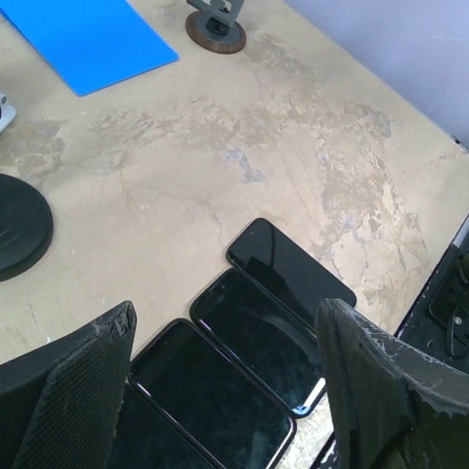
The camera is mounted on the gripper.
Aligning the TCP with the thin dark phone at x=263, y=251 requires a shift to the right.
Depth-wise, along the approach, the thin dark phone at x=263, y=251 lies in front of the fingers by 0.22 m.
